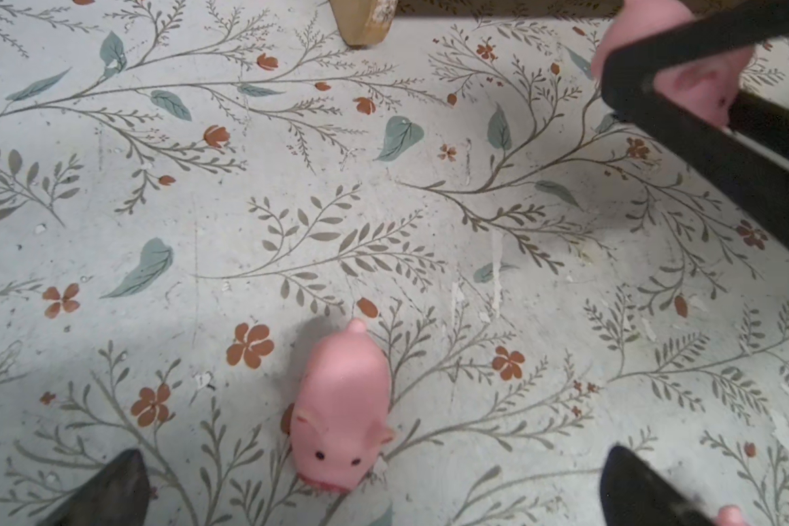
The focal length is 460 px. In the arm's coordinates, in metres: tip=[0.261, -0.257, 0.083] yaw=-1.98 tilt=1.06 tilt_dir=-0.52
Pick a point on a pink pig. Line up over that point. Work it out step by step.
Pink pig: pixel (339, 415)
Where the gripper would land: (327, 500)
Gap right in the image ~ 0.001 m
Gap up in the image ~ 0.021 m
Image right, in the arm's axes = (cos(yaw), sin(yaw)) = (cos(-1.98), sin(-1.98)) = (-0.398, -0.917)
Image up, in the arm's axes = (-sin(yaw), cos(yaw)) = (0.917, -0.398)
Move = gap right * image right + gap up * image up = 0.001 * (-0.398, -0.917) + 0.021 * (0.917, -0.398) = (0.019, -0.009) m
Goal = tip + move = (0.261, -0.257) + (0.019, -0.009) = (0.280, -0.266) m
Distance to move = sqrt(0.019**2 + (-0.009)**2) = 0.021 m
Already lined up (within 0.02 m)? 0.021 >= 0.02, so no
